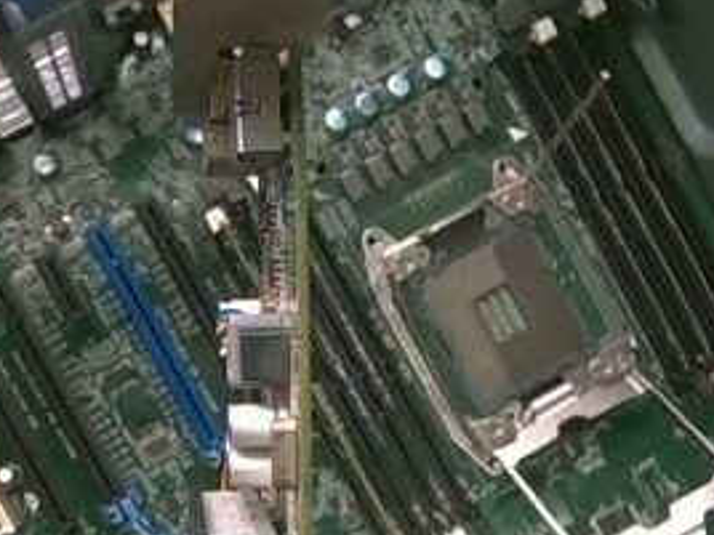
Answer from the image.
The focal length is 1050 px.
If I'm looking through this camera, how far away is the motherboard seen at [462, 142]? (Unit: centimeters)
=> Somewhere near 40 cm.
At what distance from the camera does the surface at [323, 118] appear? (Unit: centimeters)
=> Approximately 39 cm.
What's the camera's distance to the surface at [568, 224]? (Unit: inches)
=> The depth is 16 in.
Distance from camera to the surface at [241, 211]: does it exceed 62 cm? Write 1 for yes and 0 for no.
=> 0
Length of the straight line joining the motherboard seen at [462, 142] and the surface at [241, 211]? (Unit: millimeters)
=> Around 88 mm, point to point.
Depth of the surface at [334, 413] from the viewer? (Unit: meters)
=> The depth is 0.39 m.
